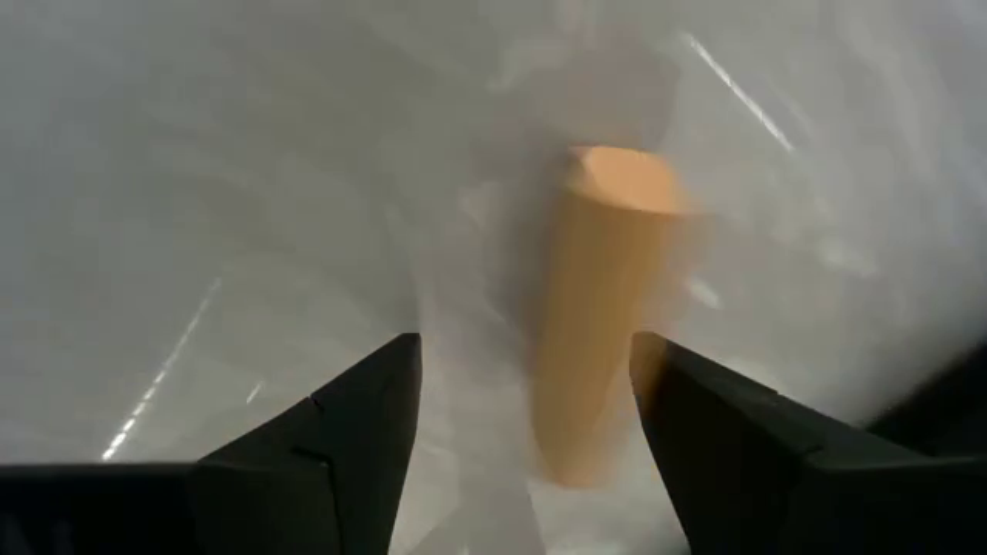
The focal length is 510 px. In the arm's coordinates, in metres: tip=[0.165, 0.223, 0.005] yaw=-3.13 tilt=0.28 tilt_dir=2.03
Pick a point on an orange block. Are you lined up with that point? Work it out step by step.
Orange block: at (606, 315)
Going straight down, the gripper lands at: (528, 315)
Offset right in the picture ~ 0.015 m
Offset up in the picture ~ 0.008 m
Picture right, in the arm's axes = (cos(yaw), sin(yaw)) = (cos(-3.13), sin(-3.13)) = (-1.000, -0.012)
Picture up, in the arm's axes = (-sin(yaw), cos(yaw)) = (0.012, -1.000)
Move = offset right * picture right + offset up * picture up = 0.015 * (-1.000, -0.012) + 0.008 * (0.012, -1.000) = (-0.015, -0.008) m
Target = tip + move = (0.165, 0.223) + (-0.015, -0.008) = (0.150, 0.215) m
Length of the move = sqrt((-0.015)**2 + (-0.008)**2) = 0.017 m
Lined up (within 0.02 m)? 0.017 < 0.02, so yes
